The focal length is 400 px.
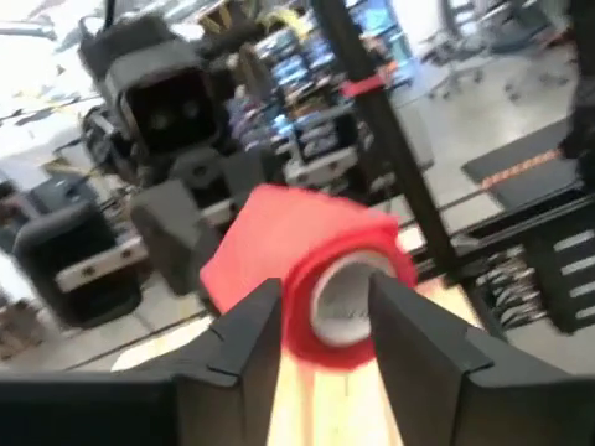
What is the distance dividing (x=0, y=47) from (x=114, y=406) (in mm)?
5090

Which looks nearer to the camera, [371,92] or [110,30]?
[110,30]

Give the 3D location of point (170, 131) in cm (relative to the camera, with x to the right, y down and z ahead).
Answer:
(-6.7, -4.8, 21.0)

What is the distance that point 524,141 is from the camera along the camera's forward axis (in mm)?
2885

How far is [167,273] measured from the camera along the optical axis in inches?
7.69

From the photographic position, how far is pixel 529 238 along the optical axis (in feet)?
1.934

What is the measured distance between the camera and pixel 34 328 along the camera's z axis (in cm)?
401.0

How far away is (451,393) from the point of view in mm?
66

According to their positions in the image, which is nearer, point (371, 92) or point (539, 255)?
point (371, 92)

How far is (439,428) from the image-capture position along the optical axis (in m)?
0.070

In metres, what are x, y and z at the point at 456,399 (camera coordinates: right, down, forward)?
(0.026, 0.028, 0.064)

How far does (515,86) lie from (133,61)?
4.467 m

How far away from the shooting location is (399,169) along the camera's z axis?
22.10 inches

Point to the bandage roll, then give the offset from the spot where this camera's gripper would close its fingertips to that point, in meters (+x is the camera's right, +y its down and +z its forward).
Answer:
(325, 279), offset (-0.001, -0.004, 0.004)

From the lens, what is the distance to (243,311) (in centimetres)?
8.0

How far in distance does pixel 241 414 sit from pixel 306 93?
368.3cm

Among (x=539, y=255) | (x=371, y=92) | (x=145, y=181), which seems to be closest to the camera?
(x=145, y=181)

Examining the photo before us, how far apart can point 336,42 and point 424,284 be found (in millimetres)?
377
